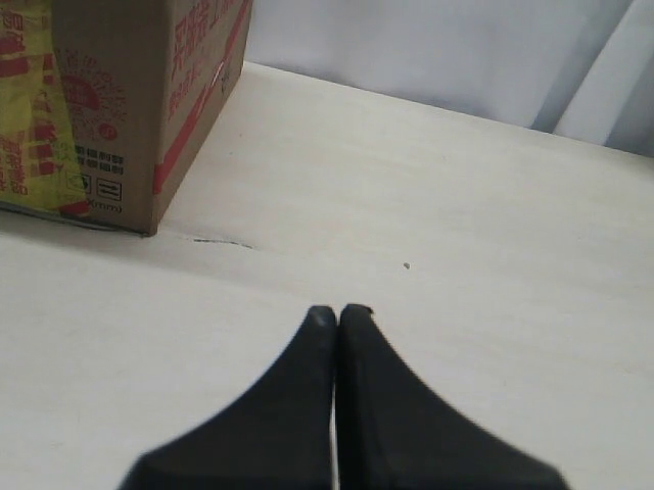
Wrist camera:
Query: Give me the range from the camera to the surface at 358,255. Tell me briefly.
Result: 40.4cm, roughly.
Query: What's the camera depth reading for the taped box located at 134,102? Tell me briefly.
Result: 30.3cm or so.
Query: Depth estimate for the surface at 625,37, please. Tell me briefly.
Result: The surface at 625,37 sits about 60.7cm away.
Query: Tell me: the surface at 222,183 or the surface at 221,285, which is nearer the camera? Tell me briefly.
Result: Looks like the surface at 221,285.
